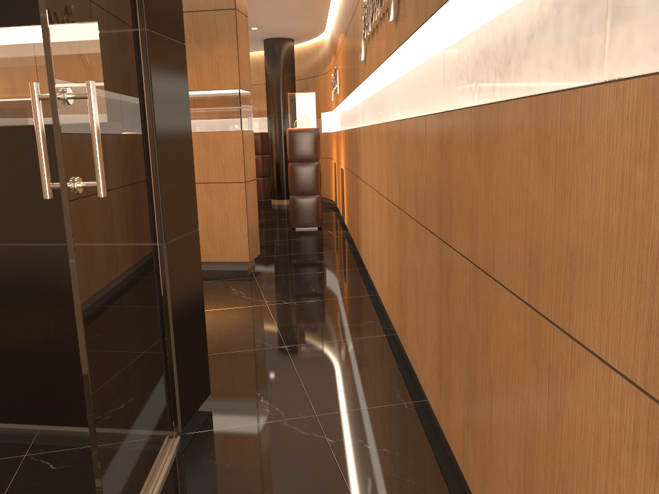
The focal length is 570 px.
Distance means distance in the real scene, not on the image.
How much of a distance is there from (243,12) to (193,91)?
0.94 meters

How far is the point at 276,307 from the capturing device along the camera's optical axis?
4680 millimetres

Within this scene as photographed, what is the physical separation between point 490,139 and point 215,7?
460 cm

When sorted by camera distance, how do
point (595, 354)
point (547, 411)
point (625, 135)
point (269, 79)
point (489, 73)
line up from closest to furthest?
point (625, 135) < point (595, 354) < point (547, 411) < point (489, 73) < point (269, 79)

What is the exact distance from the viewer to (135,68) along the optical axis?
2208 mm

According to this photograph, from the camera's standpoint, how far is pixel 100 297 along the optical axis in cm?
176

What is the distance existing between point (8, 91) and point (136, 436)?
154cm

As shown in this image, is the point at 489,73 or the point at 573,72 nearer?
the point at 573,72

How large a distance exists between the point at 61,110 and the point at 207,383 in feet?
5.88

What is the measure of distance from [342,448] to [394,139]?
1.85 meters

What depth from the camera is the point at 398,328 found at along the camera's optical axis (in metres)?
3.61

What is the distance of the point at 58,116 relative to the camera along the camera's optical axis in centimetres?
151

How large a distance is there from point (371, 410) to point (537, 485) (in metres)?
1.51

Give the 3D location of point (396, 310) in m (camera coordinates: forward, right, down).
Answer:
(3.69, 0.43, 0.41)

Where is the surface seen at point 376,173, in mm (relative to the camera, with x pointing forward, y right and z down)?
(4480, 366, -573)

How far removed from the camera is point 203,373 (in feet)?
9.50

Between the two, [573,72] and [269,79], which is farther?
[269,79]

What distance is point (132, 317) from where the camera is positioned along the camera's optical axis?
2.07 metres

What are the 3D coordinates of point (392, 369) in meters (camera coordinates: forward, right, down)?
(3.38, 0.38, 0.73)

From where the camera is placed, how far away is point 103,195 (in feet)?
5.27

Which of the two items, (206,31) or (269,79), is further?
(269,79)

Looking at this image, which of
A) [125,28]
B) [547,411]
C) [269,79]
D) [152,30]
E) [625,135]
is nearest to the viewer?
[625,135]

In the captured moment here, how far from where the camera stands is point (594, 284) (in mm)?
1102
